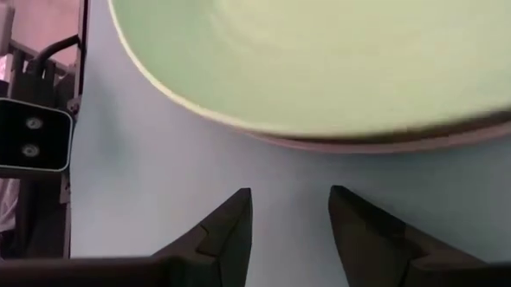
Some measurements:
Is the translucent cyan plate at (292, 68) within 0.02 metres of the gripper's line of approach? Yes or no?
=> No.
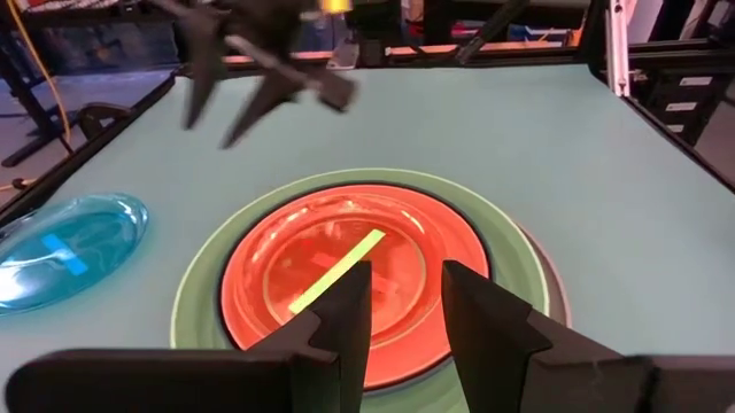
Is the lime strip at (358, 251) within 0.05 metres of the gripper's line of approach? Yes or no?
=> No.
